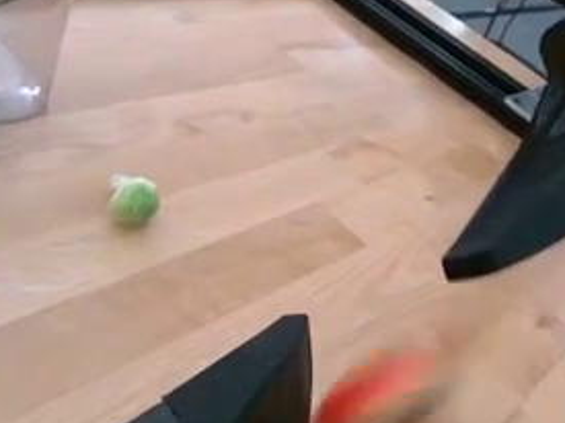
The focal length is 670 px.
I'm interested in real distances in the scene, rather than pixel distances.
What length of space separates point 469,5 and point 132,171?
3.563 metres

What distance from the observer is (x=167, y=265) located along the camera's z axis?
1.254ft

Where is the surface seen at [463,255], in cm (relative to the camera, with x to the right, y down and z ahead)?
(2.7, 0.7, 9.6)

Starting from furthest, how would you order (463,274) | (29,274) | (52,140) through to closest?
(52,140)
(29,274)
(463,274)

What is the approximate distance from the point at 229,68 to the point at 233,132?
0.319 feet

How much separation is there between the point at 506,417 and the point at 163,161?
269 millimetres

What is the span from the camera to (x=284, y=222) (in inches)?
17.41

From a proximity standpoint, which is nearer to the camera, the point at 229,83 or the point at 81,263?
the point at 81,263

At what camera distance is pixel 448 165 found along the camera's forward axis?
0.569m

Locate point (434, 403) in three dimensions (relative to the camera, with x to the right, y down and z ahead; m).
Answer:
(0.084, 0.106, 0.356)

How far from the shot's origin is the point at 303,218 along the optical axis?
449 mm

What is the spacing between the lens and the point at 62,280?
354 mm

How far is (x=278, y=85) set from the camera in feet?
1.916

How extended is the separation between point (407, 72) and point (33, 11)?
1.302 feet

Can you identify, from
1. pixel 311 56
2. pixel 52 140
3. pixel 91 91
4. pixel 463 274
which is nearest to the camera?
pixel 463 274

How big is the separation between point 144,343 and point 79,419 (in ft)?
0.167

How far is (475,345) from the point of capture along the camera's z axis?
401mm

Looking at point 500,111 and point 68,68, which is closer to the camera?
point 68,68

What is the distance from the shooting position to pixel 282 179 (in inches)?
18.86

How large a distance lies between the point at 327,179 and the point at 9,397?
10.60 inches

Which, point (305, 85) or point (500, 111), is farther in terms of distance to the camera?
point (500, 111)

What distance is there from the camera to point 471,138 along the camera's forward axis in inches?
24.57

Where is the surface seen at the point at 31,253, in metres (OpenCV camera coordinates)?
(-0.127, 0.022, 0.363)
